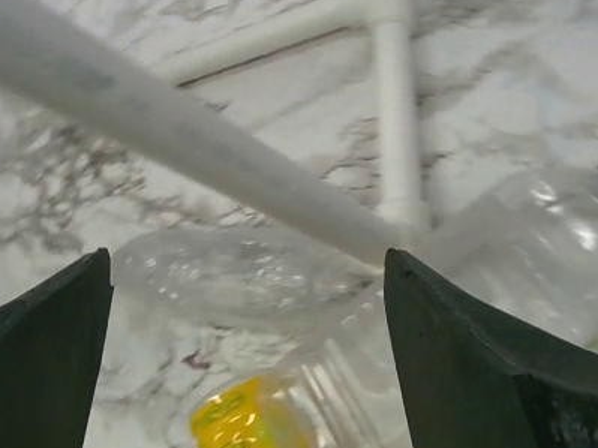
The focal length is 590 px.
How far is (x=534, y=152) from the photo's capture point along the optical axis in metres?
0.345

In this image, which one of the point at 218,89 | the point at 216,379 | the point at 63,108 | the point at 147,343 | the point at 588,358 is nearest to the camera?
the point at 588,358

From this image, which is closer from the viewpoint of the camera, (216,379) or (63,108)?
(63,108)

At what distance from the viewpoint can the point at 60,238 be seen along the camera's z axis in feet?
1.847

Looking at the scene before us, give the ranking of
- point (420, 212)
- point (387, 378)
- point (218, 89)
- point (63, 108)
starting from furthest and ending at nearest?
point (218, 89), point (420, 212), point (387, 378), point (63, 108)

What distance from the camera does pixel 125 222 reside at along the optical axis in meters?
0.518

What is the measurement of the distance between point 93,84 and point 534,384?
0.132m

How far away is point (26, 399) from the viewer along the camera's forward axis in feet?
0.321

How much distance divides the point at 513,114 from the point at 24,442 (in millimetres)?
329

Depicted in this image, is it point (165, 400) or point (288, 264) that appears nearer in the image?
point (288, 264)

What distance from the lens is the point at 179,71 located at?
50.5 centimetres

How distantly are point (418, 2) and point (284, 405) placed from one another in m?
0.286

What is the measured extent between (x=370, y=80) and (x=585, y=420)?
1.262 ft

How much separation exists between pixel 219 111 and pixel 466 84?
209 mm

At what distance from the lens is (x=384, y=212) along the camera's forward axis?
1.154 feet

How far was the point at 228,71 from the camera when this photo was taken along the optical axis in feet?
1.632

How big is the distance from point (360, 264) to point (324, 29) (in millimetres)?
180

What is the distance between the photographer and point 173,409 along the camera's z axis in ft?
1.430

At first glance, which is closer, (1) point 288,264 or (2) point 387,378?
(2) point 387,378

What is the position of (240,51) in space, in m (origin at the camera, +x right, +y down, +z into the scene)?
(-0.048, -0.141, 0.470)

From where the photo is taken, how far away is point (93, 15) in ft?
2.110

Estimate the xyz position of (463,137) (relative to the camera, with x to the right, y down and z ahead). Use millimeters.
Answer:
(103, -55, 370)

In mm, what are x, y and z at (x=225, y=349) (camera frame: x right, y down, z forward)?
(-53, 90, 425)
